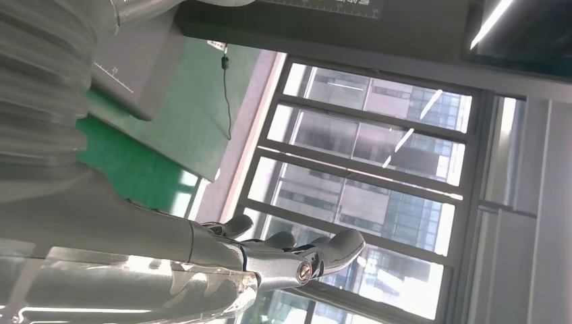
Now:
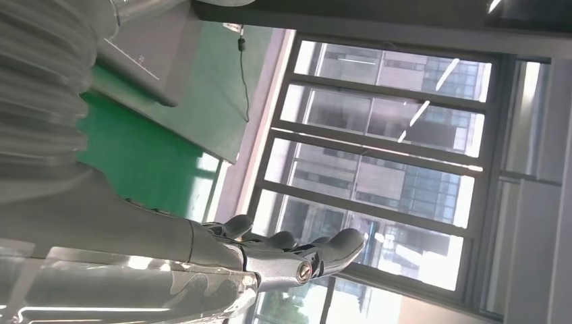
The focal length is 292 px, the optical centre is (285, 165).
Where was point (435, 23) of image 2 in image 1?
[414, 54]
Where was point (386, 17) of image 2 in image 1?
[367, 46]
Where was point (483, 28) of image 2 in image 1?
[460, 63]
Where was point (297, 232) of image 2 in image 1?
hidden
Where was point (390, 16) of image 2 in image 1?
[371, 45]
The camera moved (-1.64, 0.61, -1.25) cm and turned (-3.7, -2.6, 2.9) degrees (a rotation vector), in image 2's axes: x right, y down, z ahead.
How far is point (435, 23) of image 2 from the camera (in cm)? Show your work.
Same point in image 1: (414, 54)
Lens distortion: small
Corrected for the turn = (414, 54) rotated by (3.7, 2.6, -2.9) degrees = (428, 22)
Shift in x = 428 - 435 = -7 px, too small to triangulate
Depth ≈ 35.8 cm
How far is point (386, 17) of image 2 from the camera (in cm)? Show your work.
Same point in image 1: (367, 46)
Lens distortion: small
Corrected for the turn = (367, 46) rotated by (3.7, 2.6, -2.9) degrees = (377, 17)
Shift in x = 377 - 386 = -9 px, too small to triangulate
Depth ≈ 37.3 cm
